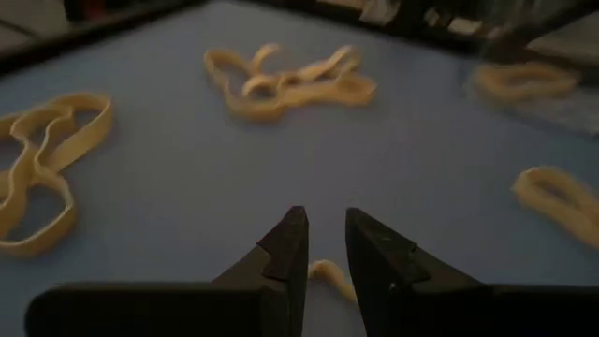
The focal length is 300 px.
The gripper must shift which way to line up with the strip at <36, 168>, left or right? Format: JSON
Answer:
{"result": "left"}
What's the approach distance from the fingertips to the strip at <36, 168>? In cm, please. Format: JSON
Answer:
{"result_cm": 10.8}
